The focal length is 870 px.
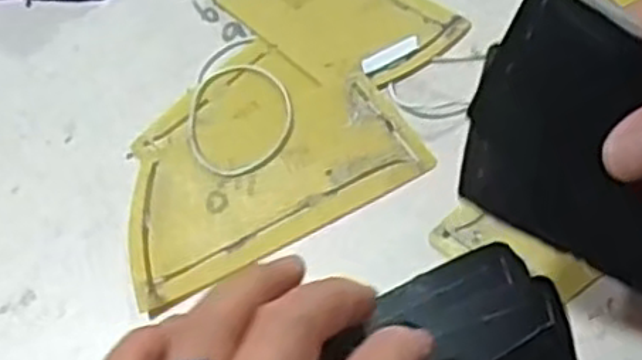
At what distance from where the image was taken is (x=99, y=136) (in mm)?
390

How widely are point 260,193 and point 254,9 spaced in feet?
0.308

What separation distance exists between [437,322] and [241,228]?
0.091 meters

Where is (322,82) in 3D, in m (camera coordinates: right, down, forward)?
(0.001, -0.042, 0.375)

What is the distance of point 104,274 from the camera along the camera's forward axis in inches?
14.03

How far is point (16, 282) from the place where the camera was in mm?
361

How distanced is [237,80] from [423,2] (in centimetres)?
9.0

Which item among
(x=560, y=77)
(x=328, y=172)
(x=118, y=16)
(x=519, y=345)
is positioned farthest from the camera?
(x=118, y=16)

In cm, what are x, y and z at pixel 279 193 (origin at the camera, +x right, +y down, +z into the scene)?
(-1.6, 0.5, 35.7)

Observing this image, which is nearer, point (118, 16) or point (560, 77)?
point (560, 77)

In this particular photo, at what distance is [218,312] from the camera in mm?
258

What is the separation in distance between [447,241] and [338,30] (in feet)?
0.369

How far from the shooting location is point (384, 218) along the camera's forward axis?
34.5 centimetres

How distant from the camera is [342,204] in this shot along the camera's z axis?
13.78 inches

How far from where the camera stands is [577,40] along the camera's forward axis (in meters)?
0.263

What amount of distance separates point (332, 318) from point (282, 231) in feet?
0.301

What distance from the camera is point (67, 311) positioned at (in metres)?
0.353

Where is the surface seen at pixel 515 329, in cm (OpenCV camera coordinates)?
(6.8, 5.3, 30.3)

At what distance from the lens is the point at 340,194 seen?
0.352 metres

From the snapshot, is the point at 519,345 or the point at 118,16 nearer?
the point at 519,345

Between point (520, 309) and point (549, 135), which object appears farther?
point (520, 309)

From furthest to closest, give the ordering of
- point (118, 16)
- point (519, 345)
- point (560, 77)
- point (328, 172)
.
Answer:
point (118, 16) → point (328, 172) → point (519, 345) → point (560, 77)
